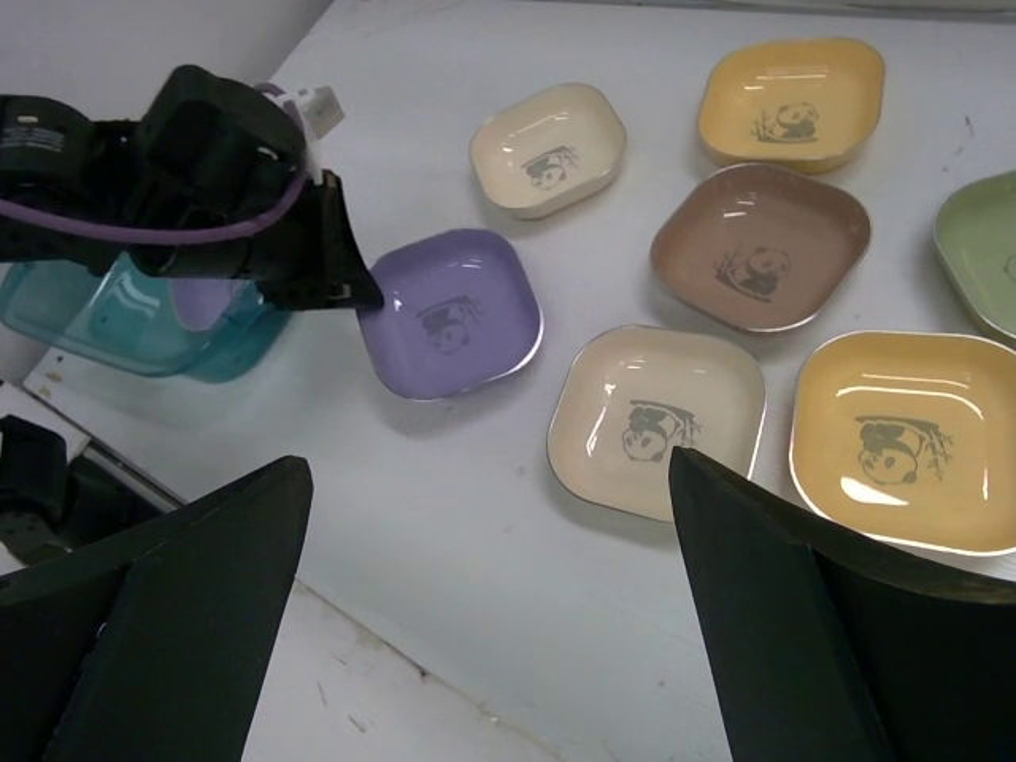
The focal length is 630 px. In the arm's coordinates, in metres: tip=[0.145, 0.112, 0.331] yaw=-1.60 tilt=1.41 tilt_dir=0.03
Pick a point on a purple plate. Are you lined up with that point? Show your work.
Purple plate: pixel (461, 321)
Where the gripper would land, going straight down: (651, 643)
Error right in the picture ≈ -0.130 m
Error up in the picture ≈ 0.262 m
Picture right, in the arm's axes = (cos(yaw), sin(yaw)) = (cos(-1.60), sin(-1.60)) = (-0.029, -1.000)
Picture up, in the arm's axes = (-sin(yaw), cos(yaw)) = (1.000, -0.029)
Move = error right · picture right + error up · picture up = -0.130 · (-0.029, -1.000) + 0.262 · (1.000, -0.029) = (0.266, 0.122) m
New position = tip + move = (0.145, 0.112) + (0.266, 0.122) = (0.411, 0.234) m
Distance to move = √(0.266² + 0.122²) = 0.293 m
Lined up (within 0.02 m)? 0.293 ≥ 0.02, so no
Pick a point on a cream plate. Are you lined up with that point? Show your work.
Cream plate: pixel (646, 392)
Where the gripper would land, going straight down: (651, 643)
Error right in the picture ≈ 0.018 m
Error up in the picture ≈ 0.180 m
Picture right, in the arm's axes = (cos(yaw), sin(yaw)) = (cos(-1.60), sin(-1.60)) = (-0.029, -1.000)
Picture up, in the arm's axes = (-sin(yaw), cos(yaw)) = (1.000, -0.029)
Move = error right · picture right + error up · picture up = 0.018 · (-0.029, -1.000) + 0.180 · (1.000, -0.029) = (0.179, -0.023) m
New position = tip + move = (0.145, 0.112) + (0.179, -0.023) = (0.324, 0.089) m
Distance to move = √(0.179² + (-0.023)²) = 0.180 m
Lined up (within 0.02 m)? 0.180 ≥ 0.02, so no
